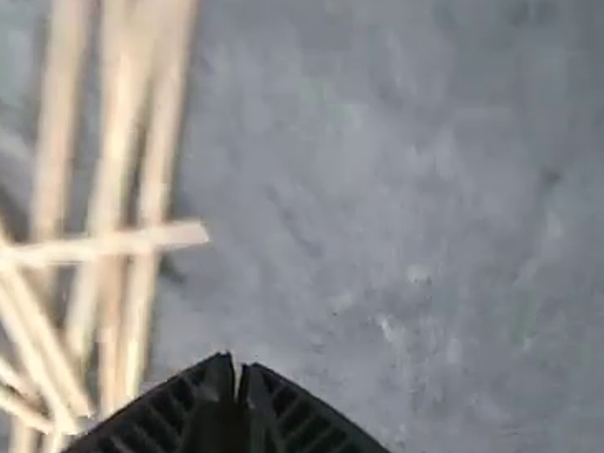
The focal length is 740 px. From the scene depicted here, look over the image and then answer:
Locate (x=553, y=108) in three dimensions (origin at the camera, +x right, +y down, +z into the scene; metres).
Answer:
(0.078, -0.037, 0.237)

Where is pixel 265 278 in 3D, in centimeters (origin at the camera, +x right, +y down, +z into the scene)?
(-1.2, 1.7, 24.5)

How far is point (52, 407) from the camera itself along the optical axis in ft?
0.825

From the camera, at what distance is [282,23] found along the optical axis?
23.9 centimetres

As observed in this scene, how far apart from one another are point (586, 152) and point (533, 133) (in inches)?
0.69

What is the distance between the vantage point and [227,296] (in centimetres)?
24.6

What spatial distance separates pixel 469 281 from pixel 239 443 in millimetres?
139

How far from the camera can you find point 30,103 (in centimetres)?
24.4

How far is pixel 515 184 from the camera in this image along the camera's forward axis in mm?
239

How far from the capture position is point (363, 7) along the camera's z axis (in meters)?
0.238

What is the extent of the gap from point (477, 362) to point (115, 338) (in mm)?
120

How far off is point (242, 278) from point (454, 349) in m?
0.074

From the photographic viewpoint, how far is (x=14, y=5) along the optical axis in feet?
0.796

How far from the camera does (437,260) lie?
243mm

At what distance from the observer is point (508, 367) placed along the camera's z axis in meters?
0.244

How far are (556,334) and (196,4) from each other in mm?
157

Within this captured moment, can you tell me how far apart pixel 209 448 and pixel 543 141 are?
16.6 centimetres

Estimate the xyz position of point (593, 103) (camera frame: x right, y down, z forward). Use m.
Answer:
(0.090, -0.038, 0.236)
